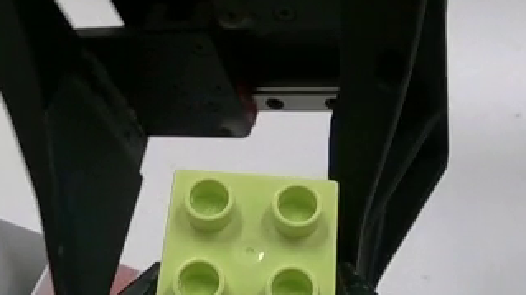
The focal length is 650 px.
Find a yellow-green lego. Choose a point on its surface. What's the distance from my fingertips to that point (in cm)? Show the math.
Where the fingertips would meet: pixel (248, 275), depth: about 14.9 cm
Yellow-green lego: pixel (244, 294), depth: about 11.2 cm
Ahead = object depth - fingertip depth = 11.2 - 14.9 = -3.7 cm
Right of the fingertips: about 0.1 cm
Down from the fingertips: about -0.1 cm
Distance = sqrt(ahead^2 + right^2 + down^2) = sqrt((-3.7)^2 + 0.1^2 + (-0.1)^2) = 3.7 cm
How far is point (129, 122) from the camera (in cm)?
21.5
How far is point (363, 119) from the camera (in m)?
0.15
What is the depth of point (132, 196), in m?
0.21
